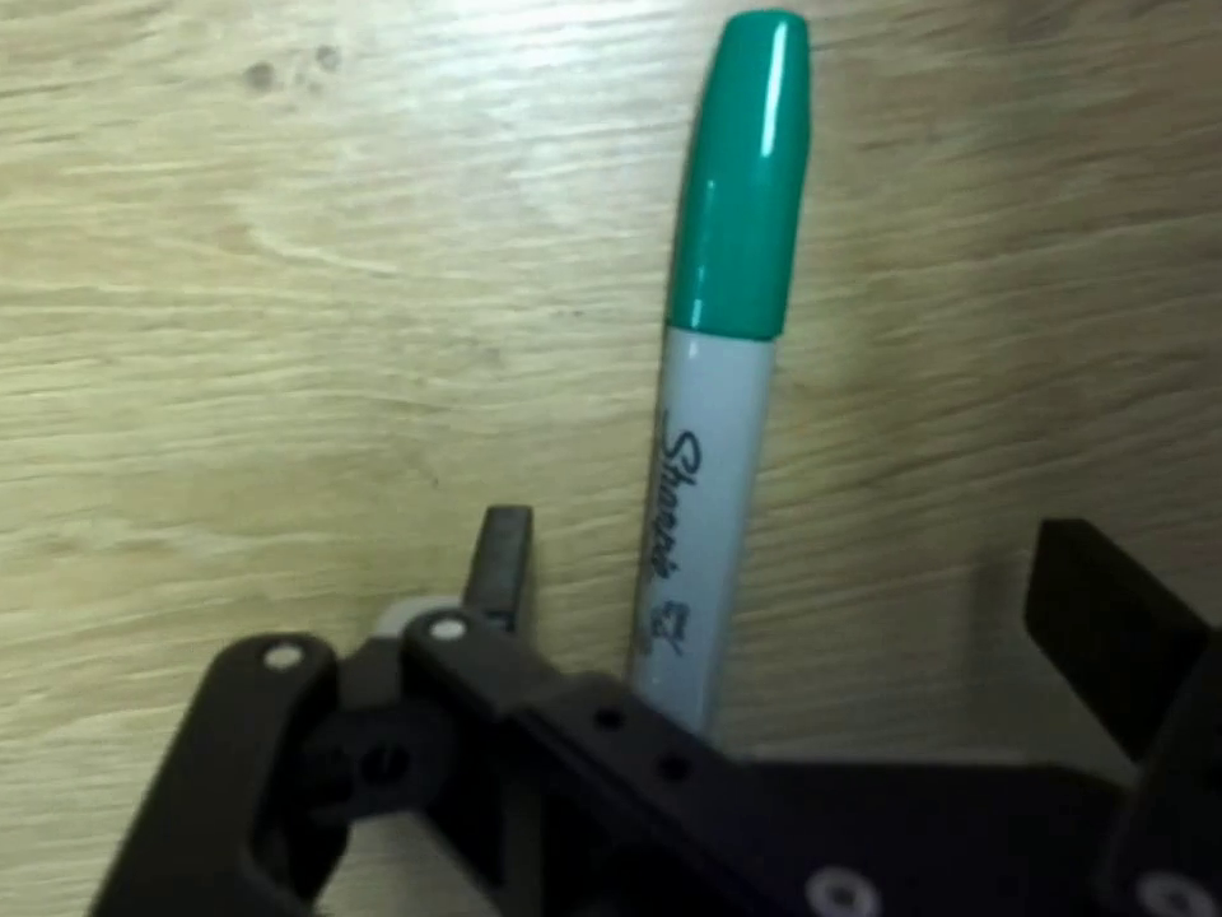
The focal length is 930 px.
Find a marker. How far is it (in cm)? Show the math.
Pixel: (752, 131)
Endpoints: (664, 361), (770, 376)
Size in pixels = √((770 − 664)² + (376 − 361)²) = 107 px
Physical size ≈ 1.9 cm
Distance from the camera = focal length × physical size ÷ size in pixels = 930 × 1.9 ÷ 107 = 16.5 cm
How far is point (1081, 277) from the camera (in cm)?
17.9
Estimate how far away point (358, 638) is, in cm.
19.0
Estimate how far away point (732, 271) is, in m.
0.16
